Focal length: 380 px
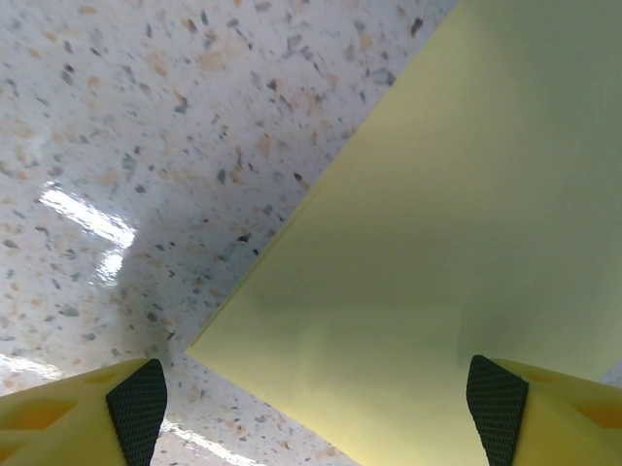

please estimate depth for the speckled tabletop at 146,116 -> 8.3 cm
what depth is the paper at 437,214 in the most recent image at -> 9.2 cm
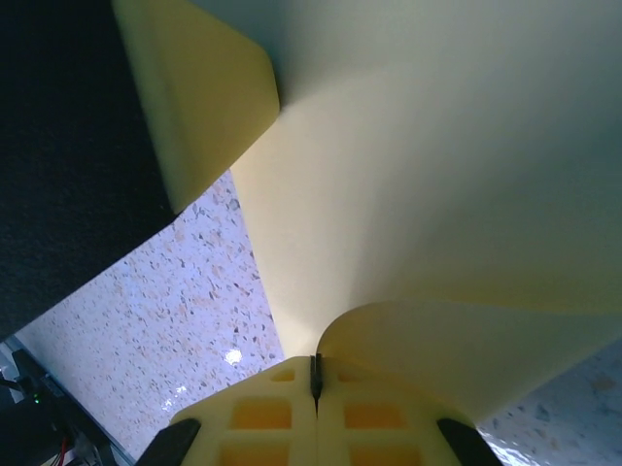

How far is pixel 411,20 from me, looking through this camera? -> 6.6 cm
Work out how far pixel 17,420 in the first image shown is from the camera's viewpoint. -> 6.4 cm
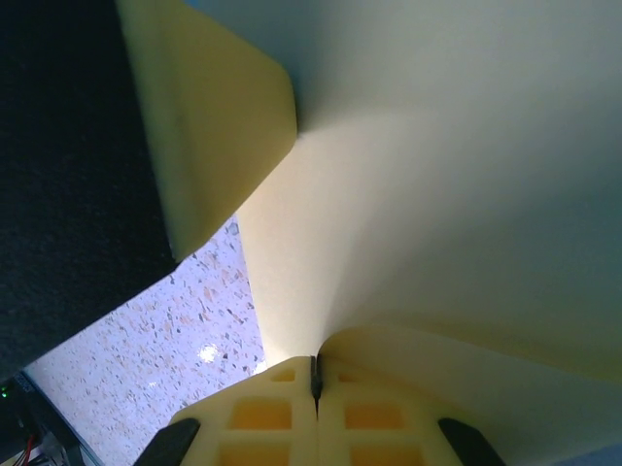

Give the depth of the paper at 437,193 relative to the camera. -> 6.6 cm
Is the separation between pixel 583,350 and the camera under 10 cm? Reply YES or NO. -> YES
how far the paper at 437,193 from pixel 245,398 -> 5.1 cm
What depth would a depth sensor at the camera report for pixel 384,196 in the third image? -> 7.3 cm
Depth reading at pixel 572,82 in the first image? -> 8.4 cm
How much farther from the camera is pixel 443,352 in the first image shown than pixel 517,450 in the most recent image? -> 3.5 cm
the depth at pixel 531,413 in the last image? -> 6.4 cm
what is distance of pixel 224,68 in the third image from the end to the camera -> 8.1 cm
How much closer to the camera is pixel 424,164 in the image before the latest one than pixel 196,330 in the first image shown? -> 2.5 cm
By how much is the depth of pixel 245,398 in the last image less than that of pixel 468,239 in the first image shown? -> 2.4 cm
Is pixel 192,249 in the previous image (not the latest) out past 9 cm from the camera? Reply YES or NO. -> YES
